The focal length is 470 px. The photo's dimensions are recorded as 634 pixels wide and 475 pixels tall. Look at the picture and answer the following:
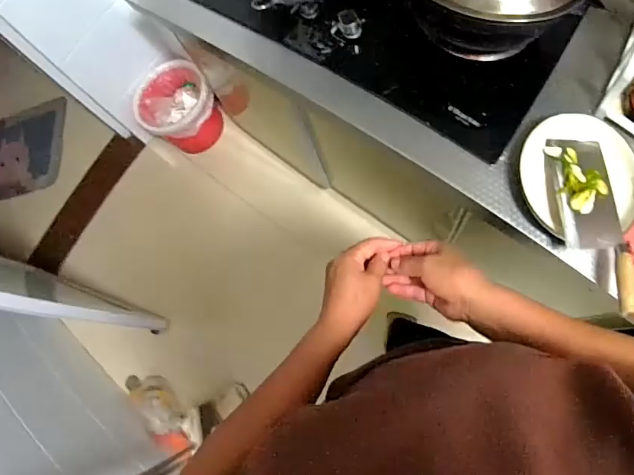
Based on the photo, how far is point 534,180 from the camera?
613 mm

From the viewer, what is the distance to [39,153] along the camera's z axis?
6.129 ft

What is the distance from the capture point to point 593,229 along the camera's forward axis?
569mm

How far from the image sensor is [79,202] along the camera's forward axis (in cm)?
174.8

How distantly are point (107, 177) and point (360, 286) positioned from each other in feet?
5.20

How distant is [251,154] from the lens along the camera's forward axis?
1.61 m

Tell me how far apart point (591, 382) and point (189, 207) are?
1615mm

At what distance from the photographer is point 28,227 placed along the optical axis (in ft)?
5.71

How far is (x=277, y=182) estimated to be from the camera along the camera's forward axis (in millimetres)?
1582

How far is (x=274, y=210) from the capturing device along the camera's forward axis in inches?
63.01

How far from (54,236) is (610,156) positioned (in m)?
1.94

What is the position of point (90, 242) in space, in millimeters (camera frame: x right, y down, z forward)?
(-916, 27, 1743)

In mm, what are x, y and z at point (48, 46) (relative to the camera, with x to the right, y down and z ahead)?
(-808, -556, 1147)

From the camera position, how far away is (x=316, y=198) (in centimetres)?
154.0

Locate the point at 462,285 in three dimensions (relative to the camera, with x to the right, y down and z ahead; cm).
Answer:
(14.4, 4.9, 45.1)
